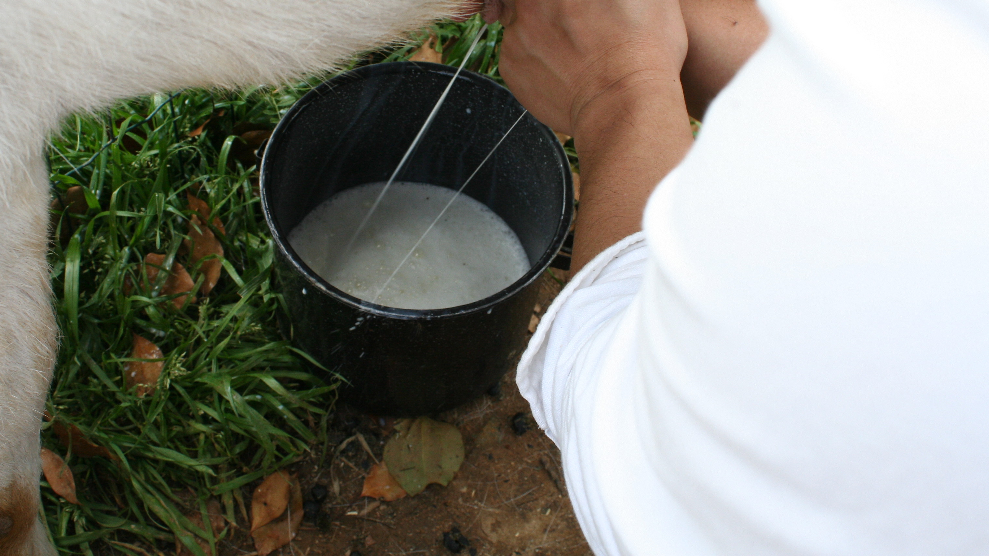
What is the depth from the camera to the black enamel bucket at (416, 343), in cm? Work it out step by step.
Edges: (416, 61), (416, 415)
Real size across the view ≈ 21.0 cm
Apparent size = 415 - 61 = 354 px
Focal length ≈ 1300 px
Depth = focal length · real size / apparent size = 1300 · 21.0 / 354 = 77.1 cm
